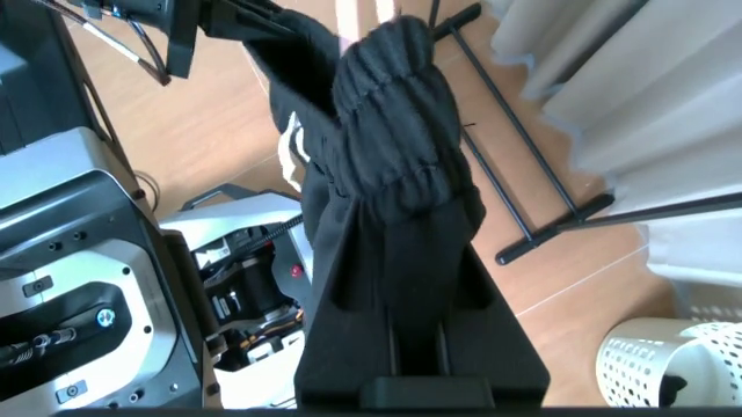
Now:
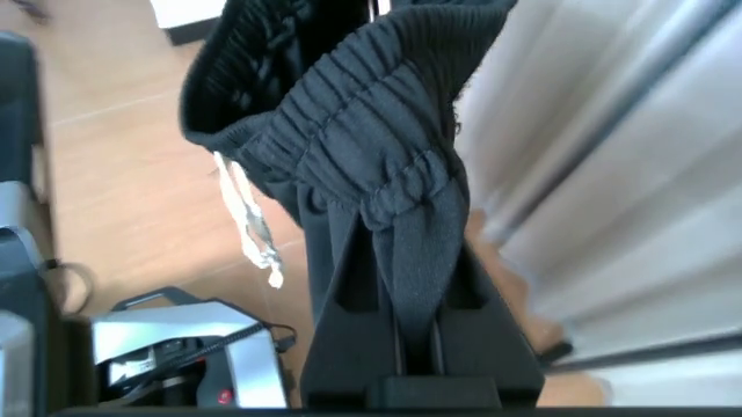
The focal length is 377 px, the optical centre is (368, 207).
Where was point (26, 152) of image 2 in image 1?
[78, 93]
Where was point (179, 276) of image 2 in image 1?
[229, 170]
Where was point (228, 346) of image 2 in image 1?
[291, 230]
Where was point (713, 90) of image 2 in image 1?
out of view
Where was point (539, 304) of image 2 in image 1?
[582, 158]
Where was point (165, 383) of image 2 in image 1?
[243, 264]
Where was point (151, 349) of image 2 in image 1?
[224, 239]
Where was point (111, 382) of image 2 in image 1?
[201, 267]
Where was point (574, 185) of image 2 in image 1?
[633, 31]
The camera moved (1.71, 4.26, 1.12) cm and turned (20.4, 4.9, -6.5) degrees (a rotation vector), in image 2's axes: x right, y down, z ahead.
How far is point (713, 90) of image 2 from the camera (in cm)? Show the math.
Match in image 1: out of view, so can't triangulate
Depth by eye: about 54.7 cm
